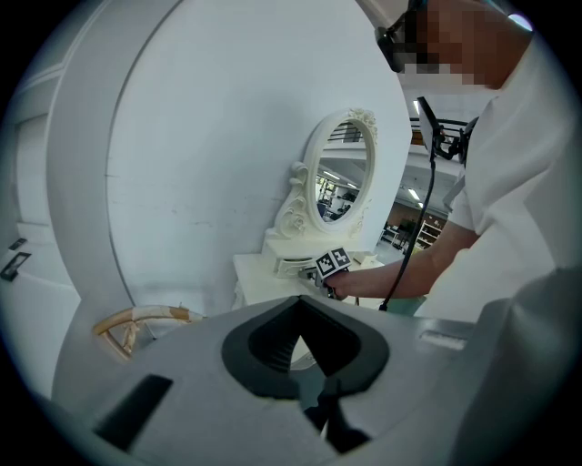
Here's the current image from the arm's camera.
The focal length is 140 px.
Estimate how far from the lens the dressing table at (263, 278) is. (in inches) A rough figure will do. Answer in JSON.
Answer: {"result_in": 19}
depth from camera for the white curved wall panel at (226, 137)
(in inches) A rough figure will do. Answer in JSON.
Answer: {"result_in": 15}
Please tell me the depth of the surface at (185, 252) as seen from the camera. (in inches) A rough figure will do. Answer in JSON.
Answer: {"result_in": 18}
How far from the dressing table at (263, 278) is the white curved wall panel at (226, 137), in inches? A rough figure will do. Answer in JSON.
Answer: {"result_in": 21}
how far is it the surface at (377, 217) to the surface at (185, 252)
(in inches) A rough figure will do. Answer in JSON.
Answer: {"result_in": 59}
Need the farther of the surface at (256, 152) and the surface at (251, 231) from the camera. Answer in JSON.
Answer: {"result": "surface at (251, 231)"}
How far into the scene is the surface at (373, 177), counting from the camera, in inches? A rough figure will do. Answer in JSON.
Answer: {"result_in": 34}
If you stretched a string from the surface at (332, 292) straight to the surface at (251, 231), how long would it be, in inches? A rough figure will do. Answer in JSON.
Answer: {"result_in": 16}
